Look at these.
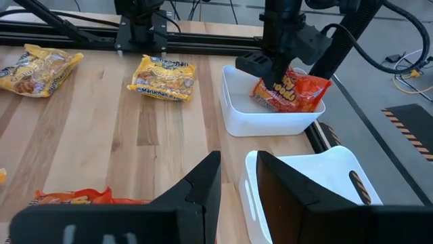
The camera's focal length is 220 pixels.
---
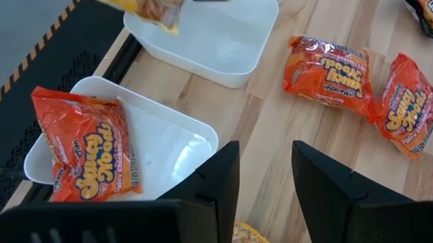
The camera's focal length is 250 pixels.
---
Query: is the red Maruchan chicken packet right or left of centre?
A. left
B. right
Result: A.
